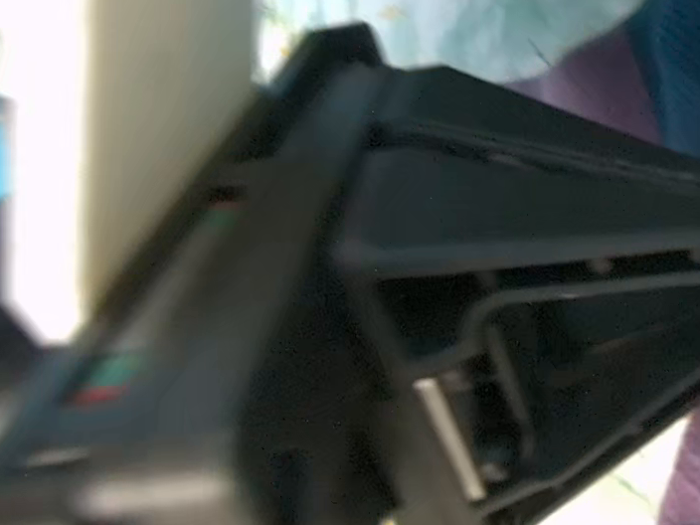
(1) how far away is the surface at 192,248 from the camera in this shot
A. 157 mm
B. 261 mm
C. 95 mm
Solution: C. 95 mm
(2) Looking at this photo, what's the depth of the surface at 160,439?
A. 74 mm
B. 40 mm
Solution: A. 74 mm
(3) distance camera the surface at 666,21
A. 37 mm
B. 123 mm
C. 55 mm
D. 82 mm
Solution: B. 123 mm
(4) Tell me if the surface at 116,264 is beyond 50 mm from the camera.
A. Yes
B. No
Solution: A. Yes
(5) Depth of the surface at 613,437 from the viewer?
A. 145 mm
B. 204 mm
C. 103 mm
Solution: C. 103 mm
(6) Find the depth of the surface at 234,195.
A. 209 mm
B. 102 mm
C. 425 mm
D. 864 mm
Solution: B. 102 mm
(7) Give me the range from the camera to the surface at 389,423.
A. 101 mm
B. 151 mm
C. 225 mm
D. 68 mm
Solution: A. 101 mm
